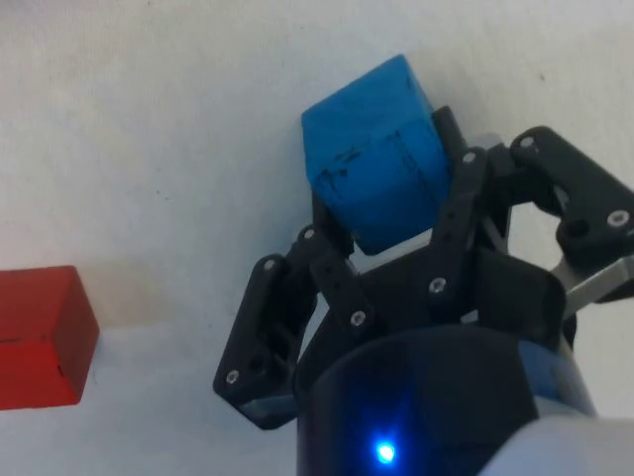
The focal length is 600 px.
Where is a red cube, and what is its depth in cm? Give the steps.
Location: (50, 329)
Opposite edges: (49, 268), (49, 406)
Apparent size = 406 − 268 = 138 px
Physical size ≈ 6.6 cm
Depth = focal length × physical size / apparent size = 600 × 6.6 / 138 = 28.7 cm
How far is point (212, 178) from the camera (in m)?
0.275
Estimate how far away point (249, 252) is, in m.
0.305
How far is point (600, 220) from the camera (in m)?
0.151
